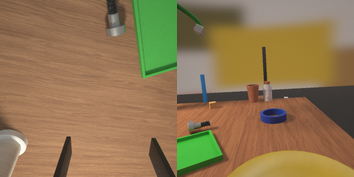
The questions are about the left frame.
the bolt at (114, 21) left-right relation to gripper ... right
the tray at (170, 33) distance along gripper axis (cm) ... 22.5
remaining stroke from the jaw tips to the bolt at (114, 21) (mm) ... 177
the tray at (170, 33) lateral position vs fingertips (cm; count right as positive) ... 13.7
